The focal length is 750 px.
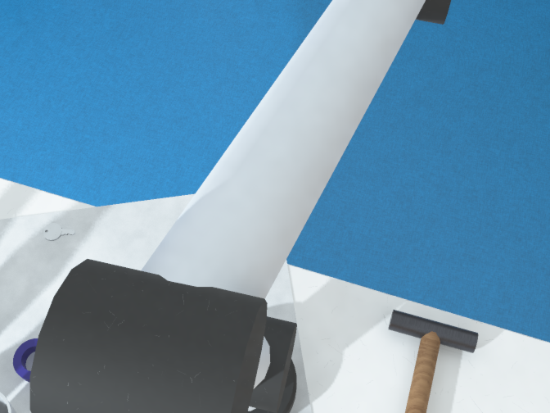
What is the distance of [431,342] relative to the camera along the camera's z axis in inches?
37.04

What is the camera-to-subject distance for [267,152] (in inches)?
19.78

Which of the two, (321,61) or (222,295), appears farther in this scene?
(321,61)

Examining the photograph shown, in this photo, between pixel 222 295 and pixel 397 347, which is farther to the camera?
pixel 397 347

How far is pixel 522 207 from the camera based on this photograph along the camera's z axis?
2.054m

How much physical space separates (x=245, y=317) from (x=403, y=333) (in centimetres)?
59.8

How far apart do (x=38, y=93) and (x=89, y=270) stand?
195.7 centimetres

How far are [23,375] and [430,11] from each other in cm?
64.7

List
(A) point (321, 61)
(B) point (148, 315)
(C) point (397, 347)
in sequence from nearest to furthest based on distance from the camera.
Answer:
(B) point (148, 315) → (A) point (321, 61) → (C) point (397, 347)

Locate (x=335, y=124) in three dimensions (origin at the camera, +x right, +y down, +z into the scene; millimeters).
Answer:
(44, -60, 547)

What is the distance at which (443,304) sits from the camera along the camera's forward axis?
1.928m

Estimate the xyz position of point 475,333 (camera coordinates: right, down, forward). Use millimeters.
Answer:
(256, 161, 949)

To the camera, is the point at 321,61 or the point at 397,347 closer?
the point at 321,61

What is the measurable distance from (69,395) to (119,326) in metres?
0.044

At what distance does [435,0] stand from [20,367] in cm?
65.6

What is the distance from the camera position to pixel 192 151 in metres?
2.144

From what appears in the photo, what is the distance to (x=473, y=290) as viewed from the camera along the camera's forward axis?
194.5 cm

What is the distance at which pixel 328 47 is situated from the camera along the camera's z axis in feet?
1.938

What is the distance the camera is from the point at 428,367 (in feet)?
3.038

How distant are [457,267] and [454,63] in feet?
2.211

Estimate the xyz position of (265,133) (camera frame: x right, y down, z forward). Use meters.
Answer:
(-0.007, -0.051, 0.516)

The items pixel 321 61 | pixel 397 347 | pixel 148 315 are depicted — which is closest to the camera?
pixel 148 315

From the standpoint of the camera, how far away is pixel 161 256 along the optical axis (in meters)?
0.443
